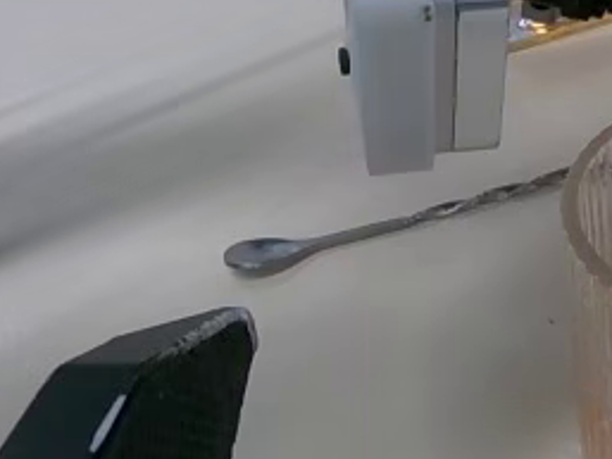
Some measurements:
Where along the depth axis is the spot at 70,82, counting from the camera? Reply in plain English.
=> The spot at 70,82 has a depth from the camera of 44.1 centimeters.
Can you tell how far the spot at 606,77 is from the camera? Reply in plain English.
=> The spot at 606,77 has a depth from the camera of 35.8 centimeters.
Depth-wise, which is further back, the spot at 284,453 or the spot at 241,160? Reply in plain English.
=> Comparing how far the spot at 284,453 and the spot at 241,160 are from the camera, the farther is the spot at 241,160.
